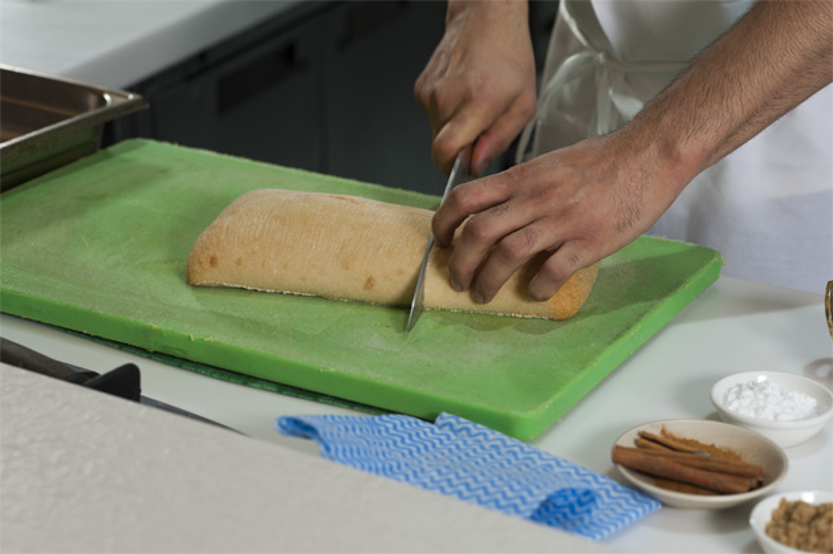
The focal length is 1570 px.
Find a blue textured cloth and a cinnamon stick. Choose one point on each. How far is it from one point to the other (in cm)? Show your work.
Blue textured cloth: at (476, 469), depth: about 91.0 cm
Cinnamon stick: at (679, 471), depth: about 89.1 cm
Gap in the image plane: about 11.5 cm
Depth gap = 91.0 - 89.1 = 1.9 cm
Total distance = sqrt(gap in the image plane^2 + depth gap^2) = sqrt(11.5^2 + 1.9^2) = 11.7 cm
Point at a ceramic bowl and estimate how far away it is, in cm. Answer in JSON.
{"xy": [722, 440], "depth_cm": 92.6}
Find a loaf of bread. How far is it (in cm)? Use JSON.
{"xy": [348, 253], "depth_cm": 113.1}
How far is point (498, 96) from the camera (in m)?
1.294
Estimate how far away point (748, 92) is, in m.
1.057
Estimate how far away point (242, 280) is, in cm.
113.8
